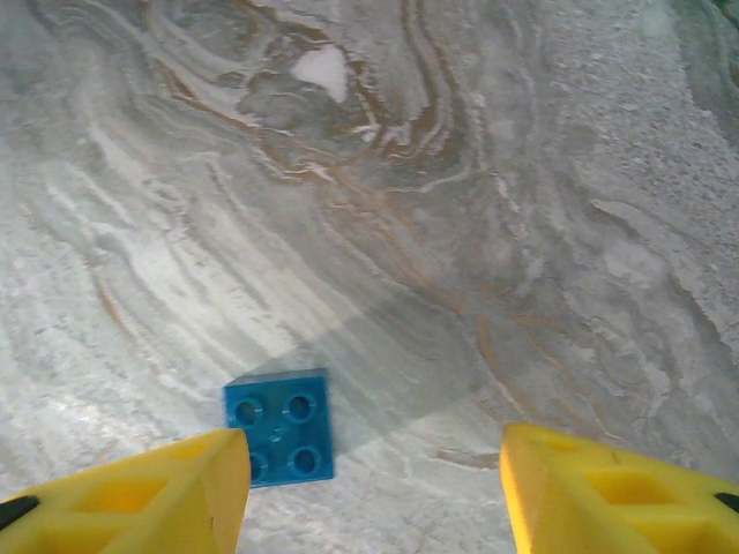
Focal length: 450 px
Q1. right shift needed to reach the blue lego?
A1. No.

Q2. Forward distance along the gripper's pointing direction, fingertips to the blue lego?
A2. 0.039 meters.

